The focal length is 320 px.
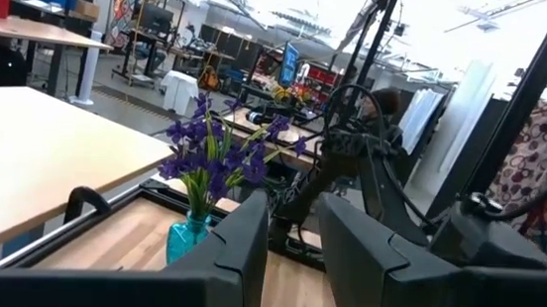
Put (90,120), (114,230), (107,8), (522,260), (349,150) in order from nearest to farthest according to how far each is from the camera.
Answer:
(522,260) → (349,150) → (114,230) → (90,120) → (107,8)

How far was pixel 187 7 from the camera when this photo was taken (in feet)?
17.718

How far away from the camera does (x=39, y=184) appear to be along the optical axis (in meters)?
0.715

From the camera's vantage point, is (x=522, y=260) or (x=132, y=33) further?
(x=132, y=33)

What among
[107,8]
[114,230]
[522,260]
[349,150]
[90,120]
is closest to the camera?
[522,260]

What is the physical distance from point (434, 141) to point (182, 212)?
5083mm

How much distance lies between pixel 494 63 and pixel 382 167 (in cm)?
501.1

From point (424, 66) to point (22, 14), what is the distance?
535.3 centimetres

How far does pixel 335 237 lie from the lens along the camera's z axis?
8.8cm

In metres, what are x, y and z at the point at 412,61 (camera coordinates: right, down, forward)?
(2.198, -1.450, 5.091)

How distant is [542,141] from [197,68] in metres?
4.755

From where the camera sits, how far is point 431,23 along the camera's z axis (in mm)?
4842

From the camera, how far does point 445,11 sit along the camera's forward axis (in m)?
4.567

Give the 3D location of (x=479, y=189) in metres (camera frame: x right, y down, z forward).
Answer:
(0.442, 0.078, 0.693)

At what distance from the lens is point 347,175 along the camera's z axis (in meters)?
0.584

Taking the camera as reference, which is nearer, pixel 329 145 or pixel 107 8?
pixel 329 145

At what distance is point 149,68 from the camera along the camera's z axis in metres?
5.495

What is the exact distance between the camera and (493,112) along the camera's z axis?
135.75 inches

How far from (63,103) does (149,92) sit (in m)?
4.387

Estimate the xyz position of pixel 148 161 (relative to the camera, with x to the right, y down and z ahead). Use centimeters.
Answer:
(-40.9, 2.8, 103.7)

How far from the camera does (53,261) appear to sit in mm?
526

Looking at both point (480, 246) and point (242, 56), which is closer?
point (480, 246)

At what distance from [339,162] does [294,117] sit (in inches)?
69.89
